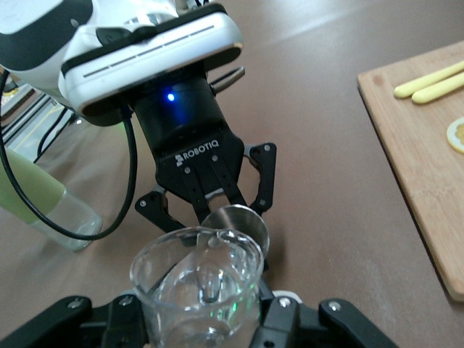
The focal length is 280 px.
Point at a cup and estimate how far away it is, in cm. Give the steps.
Pixel: (196, 275)
Edge pixels: (133, 287), (257, 287)
Span in the image = 257 - 133 = 124 px
Physical span ≈ 5.0 cm
Depth = focal length * physical span / span in the image = 280 * 5.0 / 124 = 11.3 cm
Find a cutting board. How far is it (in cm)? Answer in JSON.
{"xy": [428, 167], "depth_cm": 27.4}
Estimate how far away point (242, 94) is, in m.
0.567
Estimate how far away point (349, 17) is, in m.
0.602
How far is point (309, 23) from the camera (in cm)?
66.9
